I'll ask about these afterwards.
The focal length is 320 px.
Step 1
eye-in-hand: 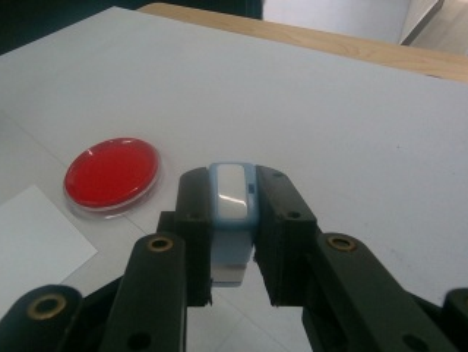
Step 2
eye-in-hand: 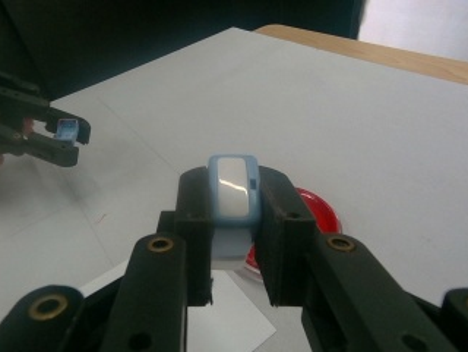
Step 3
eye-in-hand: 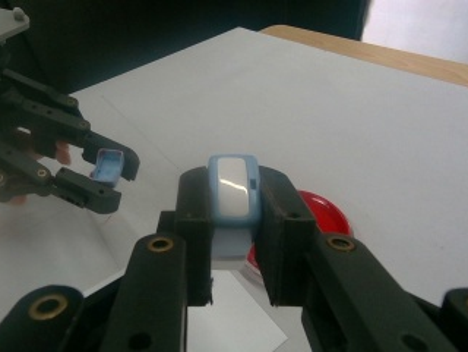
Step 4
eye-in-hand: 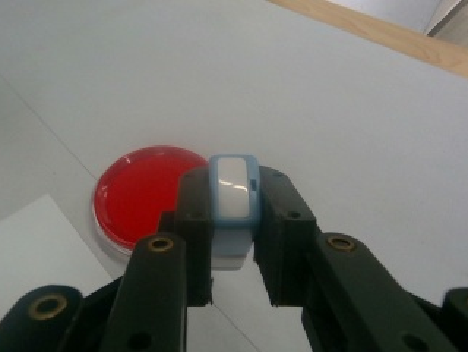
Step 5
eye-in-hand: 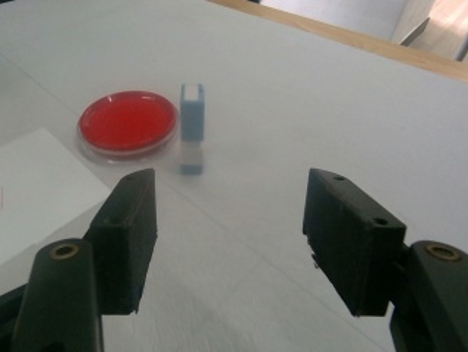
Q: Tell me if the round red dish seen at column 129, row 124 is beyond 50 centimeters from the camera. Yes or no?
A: No
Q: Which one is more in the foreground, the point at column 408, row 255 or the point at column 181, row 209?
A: The point at column 408, row 255
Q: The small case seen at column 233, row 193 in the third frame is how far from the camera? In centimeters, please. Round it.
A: ~9 centimeters
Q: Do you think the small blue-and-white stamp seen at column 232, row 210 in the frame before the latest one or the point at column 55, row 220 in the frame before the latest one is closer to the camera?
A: The small blue-and-white stamp seen at column 232, row 210 in the frame before the latest one
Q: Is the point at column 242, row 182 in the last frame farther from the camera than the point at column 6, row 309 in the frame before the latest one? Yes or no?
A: Yes
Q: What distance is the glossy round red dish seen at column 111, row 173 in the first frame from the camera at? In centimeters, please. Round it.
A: ~24 centimeters
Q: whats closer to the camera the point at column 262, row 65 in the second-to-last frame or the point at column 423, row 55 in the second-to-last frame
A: The point at column 262, row 65 in the second-to-last frame
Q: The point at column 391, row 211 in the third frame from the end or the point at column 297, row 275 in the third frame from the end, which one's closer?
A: The point at column 297, row 275 in the third frame from the end
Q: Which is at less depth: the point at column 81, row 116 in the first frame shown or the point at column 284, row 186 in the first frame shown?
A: The point at column 284, row 186 in the first frame shown
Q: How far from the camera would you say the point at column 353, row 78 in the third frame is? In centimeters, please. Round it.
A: ~40 centimeters
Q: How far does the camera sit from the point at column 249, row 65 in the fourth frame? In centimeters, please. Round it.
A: ~30 centimeters
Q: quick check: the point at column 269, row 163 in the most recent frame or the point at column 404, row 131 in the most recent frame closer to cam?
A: The point at column 269, row 163 in the most recent frame
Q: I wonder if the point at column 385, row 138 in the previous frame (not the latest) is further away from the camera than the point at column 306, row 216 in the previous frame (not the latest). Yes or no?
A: Yes
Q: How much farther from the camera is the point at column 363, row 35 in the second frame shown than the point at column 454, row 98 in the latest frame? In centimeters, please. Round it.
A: 136 centimeters
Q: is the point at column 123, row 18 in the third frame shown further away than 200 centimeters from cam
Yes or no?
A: No
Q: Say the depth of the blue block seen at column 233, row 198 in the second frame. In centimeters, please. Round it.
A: ~9 centimeters
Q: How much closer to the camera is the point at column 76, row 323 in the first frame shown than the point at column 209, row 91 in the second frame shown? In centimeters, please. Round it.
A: 37 centimeters
